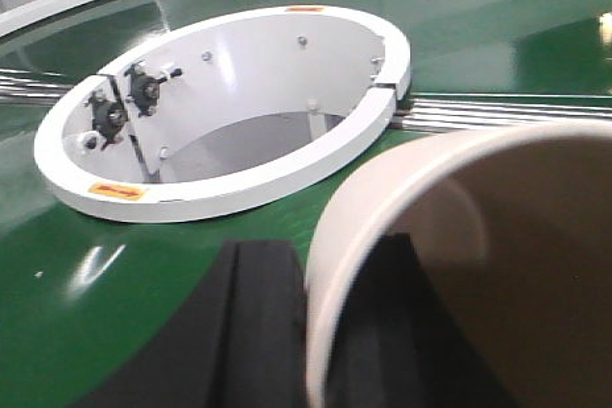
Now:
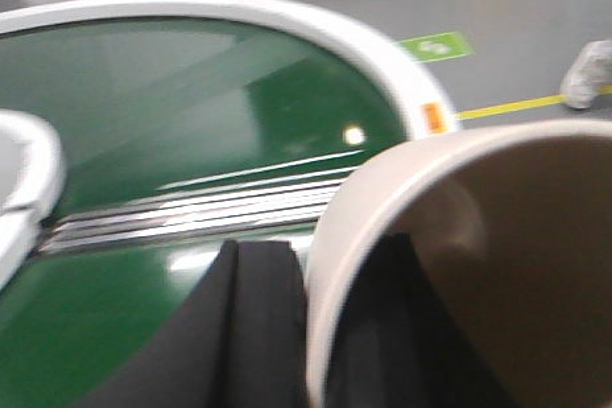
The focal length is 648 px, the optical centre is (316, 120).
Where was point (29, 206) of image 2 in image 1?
[393, 86]
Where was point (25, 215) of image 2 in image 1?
[391, 92]
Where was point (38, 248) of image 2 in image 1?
[395, 123]
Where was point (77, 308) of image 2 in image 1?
hidden
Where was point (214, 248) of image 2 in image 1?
hidden
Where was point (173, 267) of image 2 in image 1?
hidden
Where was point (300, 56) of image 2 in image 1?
out of view
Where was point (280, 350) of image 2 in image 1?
on the gripper
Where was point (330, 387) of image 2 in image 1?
on the gripper
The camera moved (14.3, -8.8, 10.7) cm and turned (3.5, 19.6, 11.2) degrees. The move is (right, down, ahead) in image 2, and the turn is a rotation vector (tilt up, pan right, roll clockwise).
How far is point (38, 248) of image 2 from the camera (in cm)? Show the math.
In image 1: (395, 123)
Lens distortion: small
With the camera's turn undone = (395, 123) rotated by (-3.5, -19.6, -11.2) degrees = (175, 170)
Disparity in x = 175 - 38 = 137 px
Pixels from centre = 175 - 316 = -141 px
Depth = (focal length * move right - pixels from centre * move ahead) / disparity = (648 * 14.3 - (-141) * 10.7) / 137 = (9266.4 - (-1508.7)) / 137 = 10775.1 / 137 = 78.7 cm
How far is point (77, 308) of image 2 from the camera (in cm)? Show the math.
In image 1: hidden, so can't triangulate
Depth by eye: about 70.1 cm
